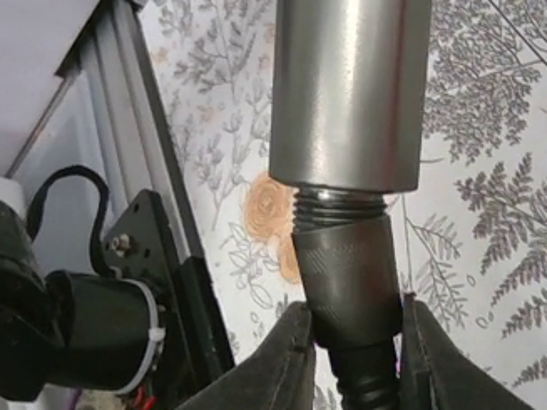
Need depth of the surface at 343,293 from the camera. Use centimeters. Depth: 13.5 cm.
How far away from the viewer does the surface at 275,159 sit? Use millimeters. I'd estimate 141 mm.
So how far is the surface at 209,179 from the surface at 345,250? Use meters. Straight line: 0.271 m.
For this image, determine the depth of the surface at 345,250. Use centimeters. 13.4 cm from the camera.
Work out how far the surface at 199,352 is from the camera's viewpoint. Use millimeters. The camera is 360 mm from the surface at 199,352.
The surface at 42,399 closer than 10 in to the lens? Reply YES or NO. NO
